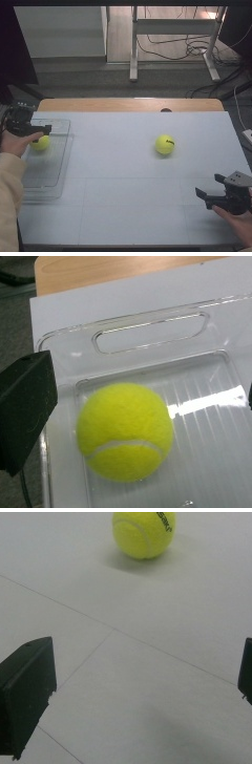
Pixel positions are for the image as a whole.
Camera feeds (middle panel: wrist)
The tennis ball at (125, 431) has a depth from the camera of 13.9 centimeters.
The width of the tennis ball at (125, 431) is 6.4 centimeters.
